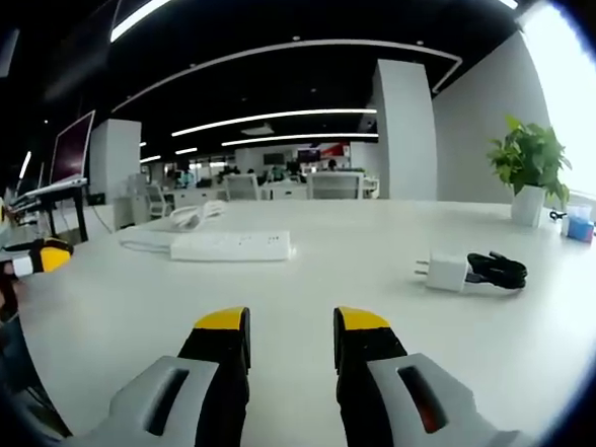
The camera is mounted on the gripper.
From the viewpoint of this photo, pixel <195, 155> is 4.73 m away.
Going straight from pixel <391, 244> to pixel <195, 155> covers 5.40 m.
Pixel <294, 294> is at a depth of 0.24 m.
